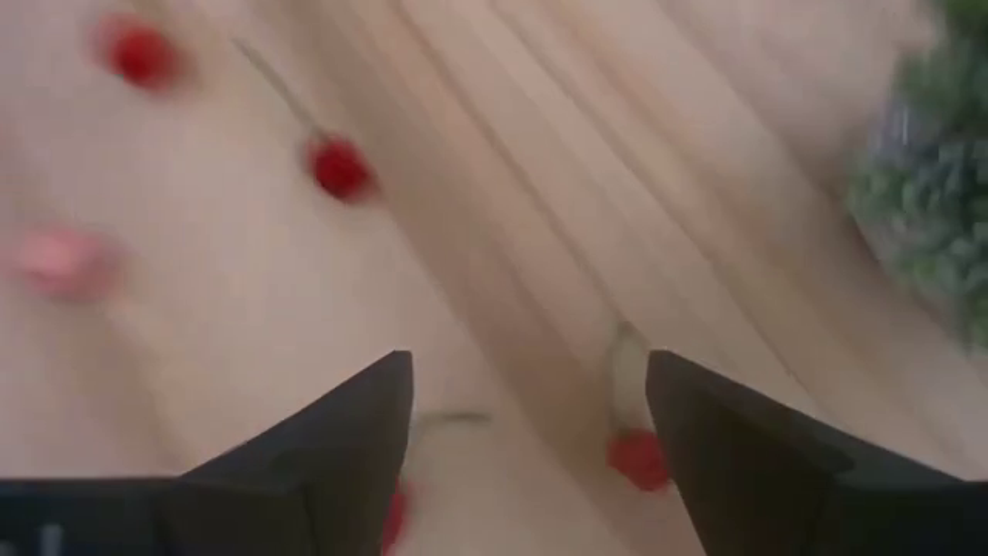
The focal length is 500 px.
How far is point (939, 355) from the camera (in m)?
0.18
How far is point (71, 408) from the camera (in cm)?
18.1
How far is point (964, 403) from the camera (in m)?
0.18
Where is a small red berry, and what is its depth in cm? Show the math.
Pixel: (337, 167)
Edge pixels: (319, 139), (357, 197)
Span in the image = sqrt((357 - 319)**2 + (197 - 139)**2) = 69 px
Real span ~ 2.5 cm
Distance = focal length * real span / span in the image = 500 * 2.5 / 69 = 18.1 cm
